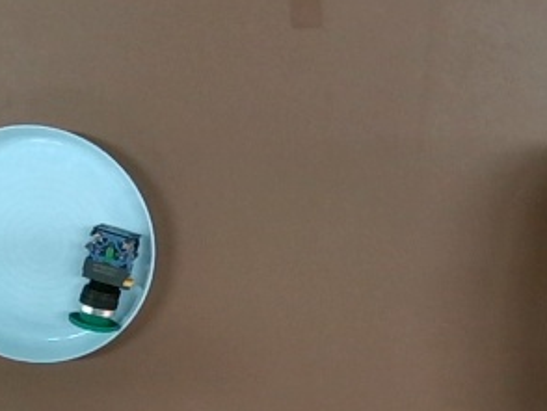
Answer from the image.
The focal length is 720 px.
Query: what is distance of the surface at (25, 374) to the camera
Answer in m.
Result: 0.583
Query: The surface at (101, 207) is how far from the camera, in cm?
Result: 56.3
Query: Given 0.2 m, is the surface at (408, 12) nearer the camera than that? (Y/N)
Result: N
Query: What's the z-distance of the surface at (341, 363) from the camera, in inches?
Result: 22.7
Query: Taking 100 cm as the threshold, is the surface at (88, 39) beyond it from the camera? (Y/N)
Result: N
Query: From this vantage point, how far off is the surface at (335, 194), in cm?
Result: 56.2
